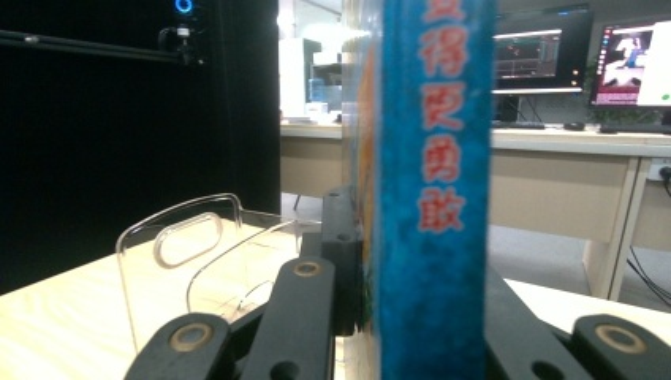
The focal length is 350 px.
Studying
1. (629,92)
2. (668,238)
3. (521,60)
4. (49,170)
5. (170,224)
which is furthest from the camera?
(521,60)

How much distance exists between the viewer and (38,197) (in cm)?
102.1

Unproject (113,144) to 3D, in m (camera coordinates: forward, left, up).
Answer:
(1.194, 0.774, 0.157)

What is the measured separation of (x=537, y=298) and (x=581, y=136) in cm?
108.8

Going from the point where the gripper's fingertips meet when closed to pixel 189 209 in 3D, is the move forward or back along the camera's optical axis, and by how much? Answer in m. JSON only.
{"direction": "forward", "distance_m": 0.211}

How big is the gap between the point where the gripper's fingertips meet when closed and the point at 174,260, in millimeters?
263

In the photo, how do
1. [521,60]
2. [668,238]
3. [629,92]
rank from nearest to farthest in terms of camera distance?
1. [668,238]
2. [629,92]
3. [521,60]

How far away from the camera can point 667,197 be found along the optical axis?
1173 mm

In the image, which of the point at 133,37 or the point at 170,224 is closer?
the point at 170,224

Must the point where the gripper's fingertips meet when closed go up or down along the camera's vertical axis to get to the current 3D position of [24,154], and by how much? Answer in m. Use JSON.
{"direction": "up", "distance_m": 0.109}

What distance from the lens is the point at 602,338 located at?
0.182ft

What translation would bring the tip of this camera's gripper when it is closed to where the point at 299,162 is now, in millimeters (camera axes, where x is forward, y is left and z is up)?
(1730, 195, 153)

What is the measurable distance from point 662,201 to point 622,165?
0.175m

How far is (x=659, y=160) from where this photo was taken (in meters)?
1.155

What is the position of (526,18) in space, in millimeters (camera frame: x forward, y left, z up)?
(1540, -863, 774)

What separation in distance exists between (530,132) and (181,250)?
1424mm

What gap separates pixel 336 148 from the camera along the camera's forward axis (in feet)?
5.685

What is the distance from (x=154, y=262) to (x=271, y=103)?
138.3cm

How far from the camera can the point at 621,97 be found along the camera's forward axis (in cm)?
139.8

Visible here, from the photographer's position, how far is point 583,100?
5.165 ft

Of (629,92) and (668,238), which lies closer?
(668,238)

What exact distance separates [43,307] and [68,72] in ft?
3.168

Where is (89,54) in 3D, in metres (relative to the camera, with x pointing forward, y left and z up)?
(1.120, 0.805, 0.444)

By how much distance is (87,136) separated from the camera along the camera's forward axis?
112.5 cm

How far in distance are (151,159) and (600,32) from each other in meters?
1.881

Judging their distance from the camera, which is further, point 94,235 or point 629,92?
point 629,92

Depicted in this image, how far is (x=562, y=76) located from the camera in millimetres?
1528
